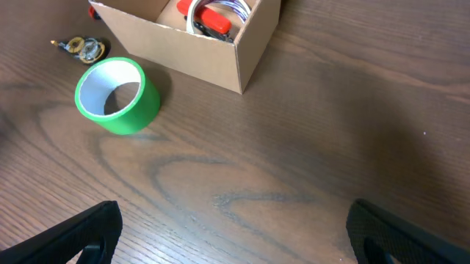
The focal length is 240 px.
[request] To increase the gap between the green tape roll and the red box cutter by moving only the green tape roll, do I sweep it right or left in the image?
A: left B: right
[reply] A: left
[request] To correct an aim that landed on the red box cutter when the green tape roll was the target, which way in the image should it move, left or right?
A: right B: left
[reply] B: left
